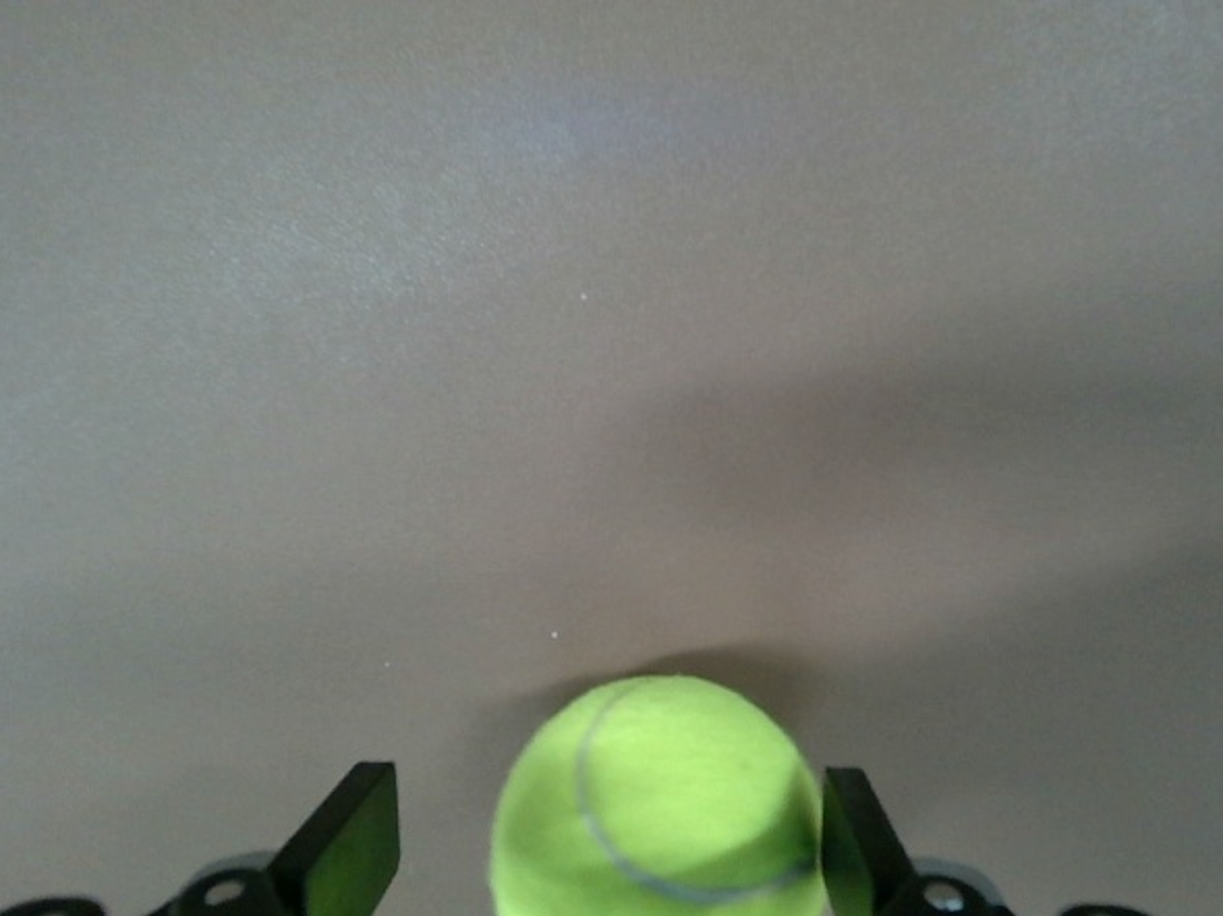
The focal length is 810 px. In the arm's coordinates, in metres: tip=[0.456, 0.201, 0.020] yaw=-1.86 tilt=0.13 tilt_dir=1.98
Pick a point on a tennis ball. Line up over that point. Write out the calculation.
Tennis ball: at (656, 827)
Spot straight below the gripper: (615, 792)
Gap right in the image ~ 0.011 m
Gap up in the image ~ 0.011 m (measured in the arm's xy plane; from this camera angle, the point appears below the landing spot)
Image right, in the arm's axes = (cos(yaw), sin(yaw)) = (cos(-1.86), sin(-1.86)) = (-0.285, -0.958)
Image up, in the arm's axes = (-sin(yaw), cos(yaw)) = (0.958, -0.285)
Move = gap right * image right + gap up * image up = 0.011 * (-0.285, -0.958) + 0.011 * (0.958, -0.285) = (0.007, -0.014) m
Target = tip + move = (0.456, 0.201) + (0.007, -0.014) = (0.463, 0.187) m
Length of the move = sqrt(0.007**2 + (-0.014)**2) = 0.016 m
Lined up before the move (within 0.02 m)? 0.016 < 0.02, so yes
